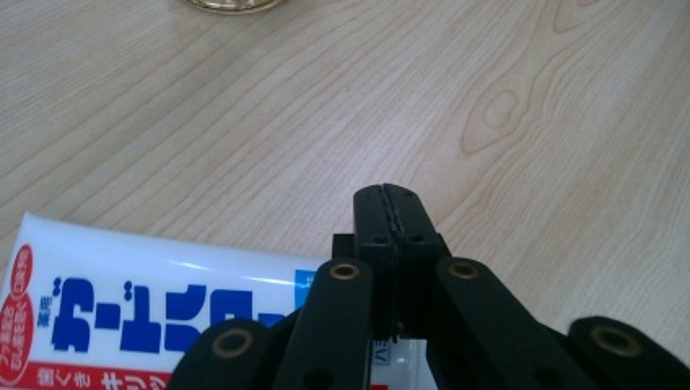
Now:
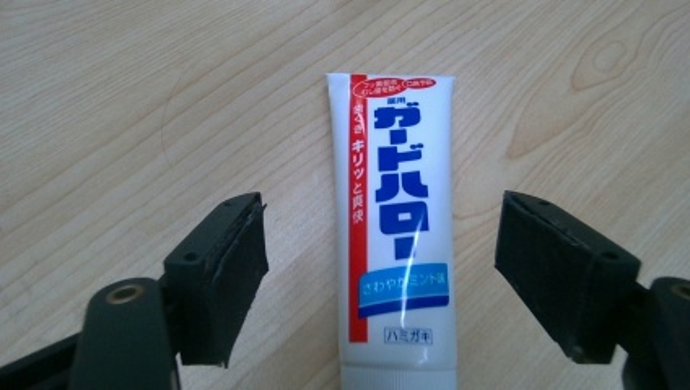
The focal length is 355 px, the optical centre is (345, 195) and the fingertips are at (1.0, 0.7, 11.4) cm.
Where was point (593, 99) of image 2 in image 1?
[487, 164]
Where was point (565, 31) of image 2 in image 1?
[449, 84]
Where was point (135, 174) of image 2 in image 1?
out of view
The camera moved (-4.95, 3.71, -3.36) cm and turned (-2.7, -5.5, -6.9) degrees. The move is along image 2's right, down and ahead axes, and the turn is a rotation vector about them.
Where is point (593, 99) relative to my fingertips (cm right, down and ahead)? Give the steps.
Match in image 1: (487, 164)
Lens distortion: small
Without the rotation = (487, 164) rotated by (2.7, 5.5, 6.9) degrees = (533, 166)
Parallax in y = 166 - 99 = 67 px
Pixels from centre = 166 - 195 = -29 px
Depth = (focal length · move down - pixels from centre · move ahead) / parallax = (355 · 3.71 - (-29) · (-3.36)) / 67 = (1317.05 - 97.44) / 67 = 1219.61 / 67 = 18.2 cm
Right of the camera ≈ 12.9 cm
Down from the camera ≈ -5.0 cm
From the fingertips = (right, down, depth) - fingertips = (12.9, -5.0, 18.2) - (1.0, 0.7, 11.4) = (11.9, -5.7, 6.8) cm
Would closing now pinch that exact spot? no
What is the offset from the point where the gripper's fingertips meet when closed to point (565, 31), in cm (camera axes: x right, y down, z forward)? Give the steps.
Match in image 1: (449, 84)
Lens distortion: small
Without the rotation = (449, 84) rotated by (2.7, 5.5, 6.9) degrees = (504, 77)
Parallax in x = 504 - 565 = -61 px
Pixels from centre = 504 - 345 = 159 px
Depth = (focal length · move right - pixels from centre · move ahead) / parallax = (355 · (-4.95) - 159 · (-3.36)) / (-61) = (-1757.25 - (-534.24)) / (-61) = -1223.01 / (-61) = 20.0 cm
Right of the camera ≈ 12.6 cm
Down from the camera ≈ -9.4 cm
From the fingertips = (right, down, depth) - fingertips = (12.6, -9.4, 20.0) - (1.0, 0.7, 11.4) = (11.6, -10.1, 8.6) cm
Would closing now pinch that exact spot? no
